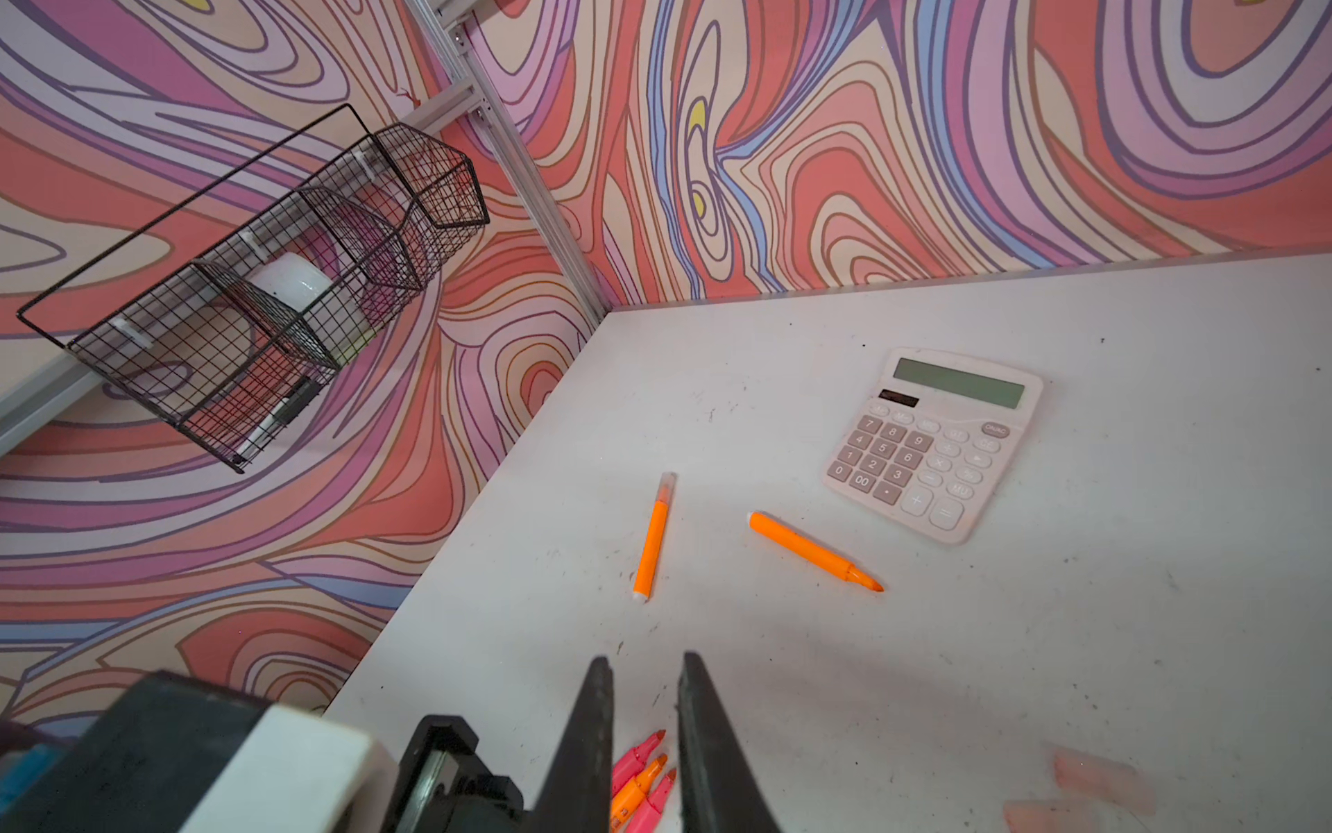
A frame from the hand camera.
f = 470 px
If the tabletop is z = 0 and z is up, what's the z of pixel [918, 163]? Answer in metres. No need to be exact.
0.11
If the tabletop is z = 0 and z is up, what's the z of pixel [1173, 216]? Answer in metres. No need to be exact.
0.02
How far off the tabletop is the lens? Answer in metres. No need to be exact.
0.38
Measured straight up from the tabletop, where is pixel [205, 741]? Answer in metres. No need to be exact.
0.32
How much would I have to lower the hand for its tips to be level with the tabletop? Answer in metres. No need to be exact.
0.28
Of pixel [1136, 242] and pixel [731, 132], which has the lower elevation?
pixel [1136, 242]
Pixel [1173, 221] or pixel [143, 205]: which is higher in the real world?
pixel [143, 205]
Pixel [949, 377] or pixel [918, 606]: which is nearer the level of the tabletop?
pixel [918, 606]
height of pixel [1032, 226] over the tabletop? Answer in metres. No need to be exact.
0.03
